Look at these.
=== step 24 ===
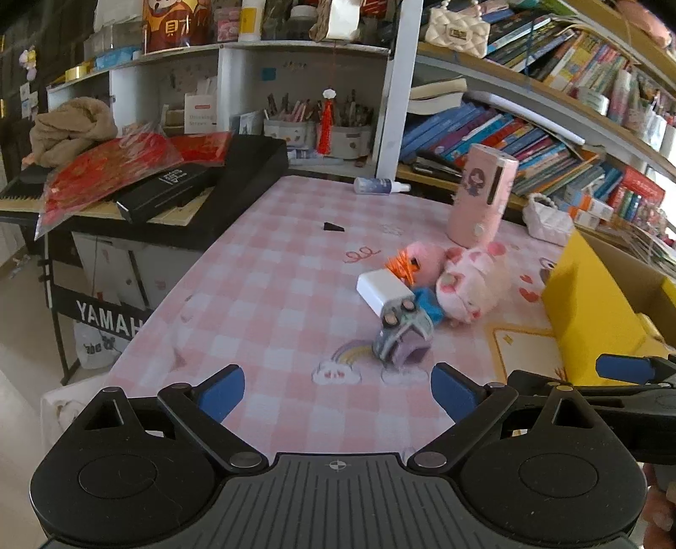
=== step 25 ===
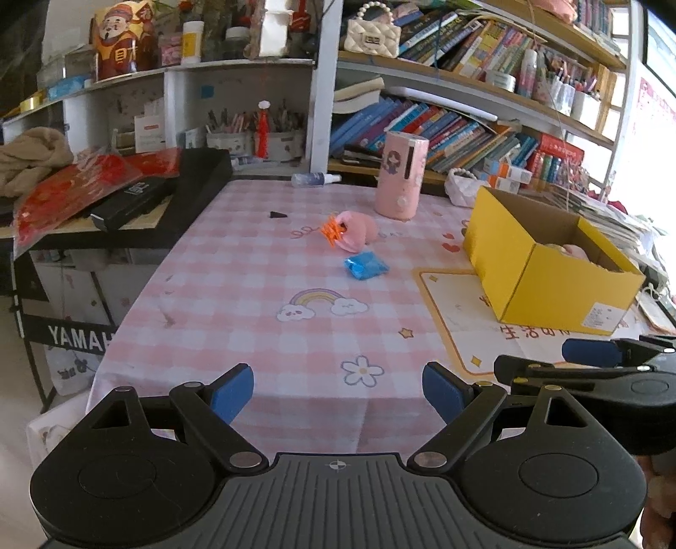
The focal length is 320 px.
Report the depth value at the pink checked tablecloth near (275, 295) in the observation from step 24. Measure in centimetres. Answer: 34.4 centimetres
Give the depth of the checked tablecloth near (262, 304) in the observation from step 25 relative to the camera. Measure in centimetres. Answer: 35.9 centimetres
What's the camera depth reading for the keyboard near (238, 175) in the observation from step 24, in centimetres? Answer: 52.0 centimetres
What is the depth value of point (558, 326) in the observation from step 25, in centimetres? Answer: 36.8 centimetres
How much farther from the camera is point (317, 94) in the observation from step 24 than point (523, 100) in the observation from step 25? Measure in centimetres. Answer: 16.4 centimetres
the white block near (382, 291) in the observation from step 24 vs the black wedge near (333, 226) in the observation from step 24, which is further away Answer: the black wedge
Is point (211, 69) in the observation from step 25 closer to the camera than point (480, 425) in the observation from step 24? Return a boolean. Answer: false
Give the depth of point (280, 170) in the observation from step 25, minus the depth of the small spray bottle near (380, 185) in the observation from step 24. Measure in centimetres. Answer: 19.6 centimetres
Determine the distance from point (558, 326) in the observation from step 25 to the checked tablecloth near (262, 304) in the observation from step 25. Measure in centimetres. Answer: 40.4 centimetres
